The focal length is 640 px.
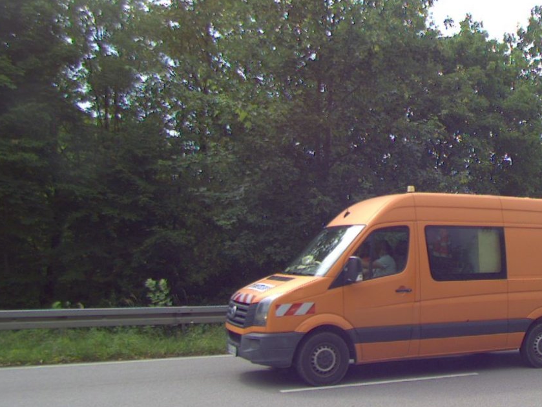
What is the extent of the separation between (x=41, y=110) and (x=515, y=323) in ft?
42.0

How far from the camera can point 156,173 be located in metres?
22.3

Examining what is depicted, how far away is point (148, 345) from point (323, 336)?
12.5 feet

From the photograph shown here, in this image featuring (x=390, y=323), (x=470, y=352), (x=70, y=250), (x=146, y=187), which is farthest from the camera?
(x=146, y=187)

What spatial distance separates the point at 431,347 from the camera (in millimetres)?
8675

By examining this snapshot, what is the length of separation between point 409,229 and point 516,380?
2.46 m

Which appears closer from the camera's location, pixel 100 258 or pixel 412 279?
pixel 412 279

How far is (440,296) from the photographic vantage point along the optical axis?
28.6ft

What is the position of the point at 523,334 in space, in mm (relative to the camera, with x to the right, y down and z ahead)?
(3856, 1918, 9154)

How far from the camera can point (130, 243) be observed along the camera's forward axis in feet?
64.2

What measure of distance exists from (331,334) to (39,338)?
525 centimetres

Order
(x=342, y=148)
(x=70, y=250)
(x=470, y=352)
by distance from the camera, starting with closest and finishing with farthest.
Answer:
(x=470, y=352) < (x=342, y=148) < (x=70, y=250)

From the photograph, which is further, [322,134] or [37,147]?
[37,147]

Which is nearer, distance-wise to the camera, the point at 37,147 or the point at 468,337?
the point at 468,337

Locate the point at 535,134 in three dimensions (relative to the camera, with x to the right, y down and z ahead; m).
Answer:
(9.12, -2.40, 21.11)

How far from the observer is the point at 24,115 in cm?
1699

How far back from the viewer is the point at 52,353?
35.4 feet

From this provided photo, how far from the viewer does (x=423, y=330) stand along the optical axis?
8.75 meters

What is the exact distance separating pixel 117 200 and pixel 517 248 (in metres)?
13.0

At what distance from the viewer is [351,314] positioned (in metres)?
8.45

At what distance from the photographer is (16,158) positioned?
54.7 ft

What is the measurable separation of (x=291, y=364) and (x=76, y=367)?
307 centimetres

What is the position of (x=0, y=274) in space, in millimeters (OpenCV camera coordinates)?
(-7102, 1915, 19081)
